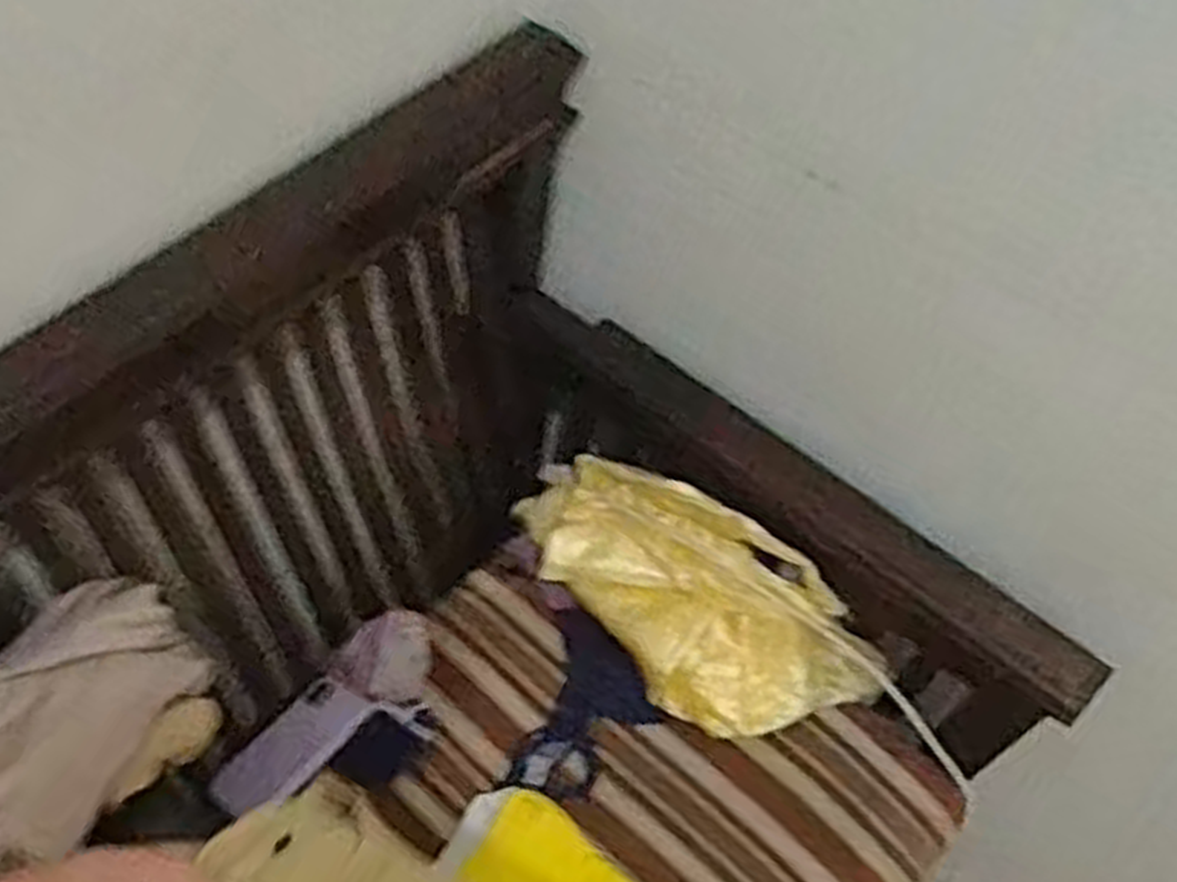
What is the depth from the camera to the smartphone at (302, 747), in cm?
101.0
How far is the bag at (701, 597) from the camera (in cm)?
103.2
